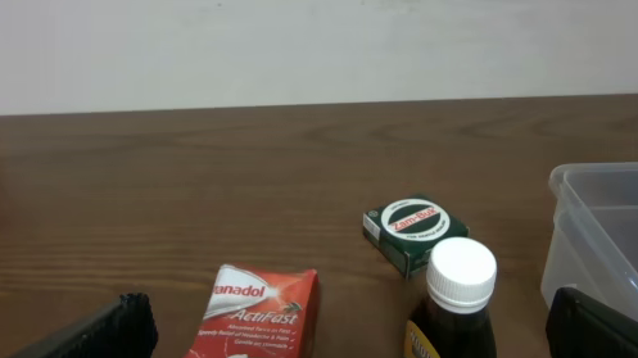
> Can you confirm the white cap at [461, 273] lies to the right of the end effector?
Yes.
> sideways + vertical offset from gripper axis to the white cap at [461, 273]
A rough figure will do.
Right by 5 cm; down by 5 cm.
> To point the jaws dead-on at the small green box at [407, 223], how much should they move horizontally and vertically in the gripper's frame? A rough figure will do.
Right by 6 cm; down by 12 cm.
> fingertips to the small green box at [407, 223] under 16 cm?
No.
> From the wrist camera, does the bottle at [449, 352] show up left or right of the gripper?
Right.
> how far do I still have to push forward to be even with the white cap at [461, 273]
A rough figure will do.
About 7 cm.
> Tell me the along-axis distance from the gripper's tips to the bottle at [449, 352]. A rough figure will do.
About 7 cm.
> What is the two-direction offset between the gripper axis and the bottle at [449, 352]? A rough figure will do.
Right by 5 cm; down by 9 cm.
